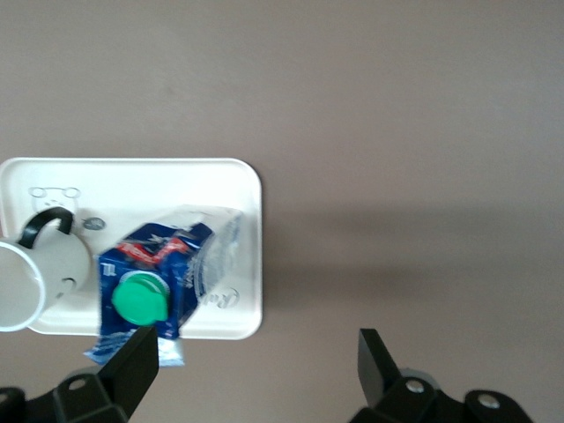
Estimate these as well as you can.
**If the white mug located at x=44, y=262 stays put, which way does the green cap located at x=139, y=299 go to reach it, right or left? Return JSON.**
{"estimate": "left"}

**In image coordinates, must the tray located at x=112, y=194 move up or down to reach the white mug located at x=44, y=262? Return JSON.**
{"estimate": "down"}

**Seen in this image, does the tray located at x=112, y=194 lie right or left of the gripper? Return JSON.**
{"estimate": "left"}

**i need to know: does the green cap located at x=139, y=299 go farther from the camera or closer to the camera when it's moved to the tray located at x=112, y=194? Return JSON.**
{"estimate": "farther"}

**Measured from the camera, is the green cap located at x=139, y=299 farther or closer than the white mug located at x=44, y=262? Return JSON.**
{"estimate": "closer"}

